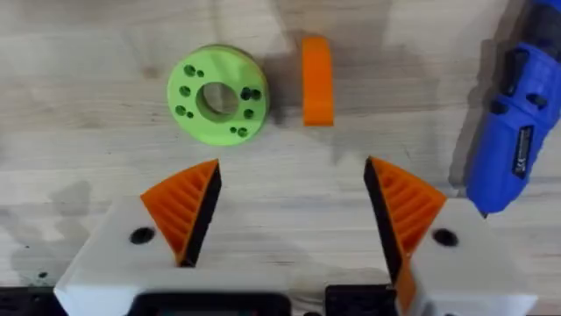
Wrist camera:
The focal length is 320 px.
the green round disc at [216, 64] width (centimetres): 8.6
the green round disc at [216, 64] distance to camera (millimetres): 259
